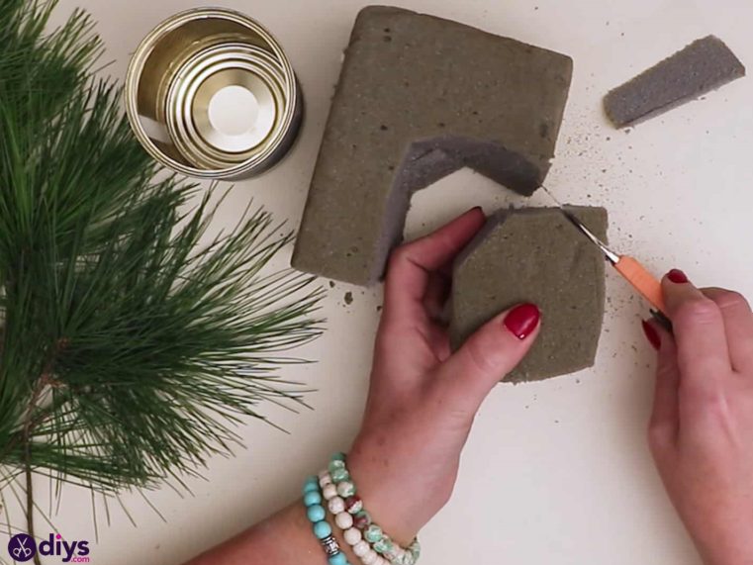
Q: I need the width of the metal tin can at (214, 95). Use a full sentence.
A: The width of the metal tin can at (214, 95) is 8.0 cm.
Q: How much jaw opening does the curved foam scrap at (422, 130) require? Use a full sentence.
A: The curved foam scrap at (422, 130) measures 10.5 cm across.
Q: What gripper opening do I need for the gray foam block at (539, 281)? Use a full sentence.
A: The physical width of the gray foam block at (539, 281) comes out to 7.4 cm.
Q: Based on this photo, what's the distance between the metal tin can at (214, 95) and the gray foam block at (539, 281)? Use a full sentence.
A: The real-world distance between the metal tin can at (214, 95) and the gray foam block at (539, 281) is approximately 18.4 cm.
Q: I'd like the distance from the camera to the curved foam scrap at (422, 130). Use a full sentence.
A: The curved foam scrap at (422, 130) has a depth from the camera of 55.4 cm.
